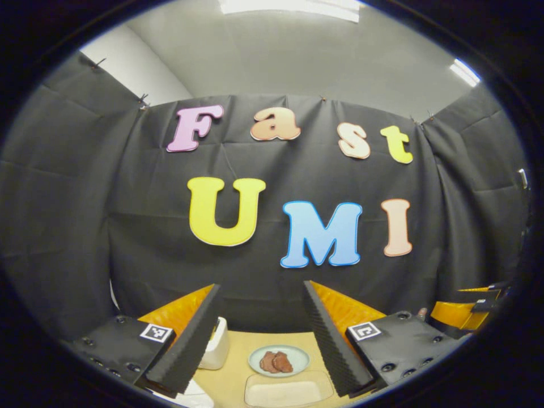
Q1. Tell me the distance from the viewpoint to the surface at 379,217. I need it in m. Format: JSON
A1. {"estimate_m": 0.790}

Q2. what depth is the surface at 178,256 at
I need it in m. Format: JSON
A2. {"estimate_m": 0.734}

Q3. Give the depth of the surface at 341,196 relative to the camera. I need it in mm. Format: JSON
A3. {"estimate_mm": 809}

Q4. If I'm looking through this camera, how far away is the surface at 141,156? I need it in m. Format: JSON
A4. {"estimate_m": 0.833}

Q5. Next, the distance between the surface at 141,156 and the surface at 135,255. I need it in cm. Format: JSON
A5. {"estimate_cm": 64.6}

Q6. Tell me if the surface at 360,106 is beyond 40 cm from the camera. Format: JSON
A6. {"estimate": true}

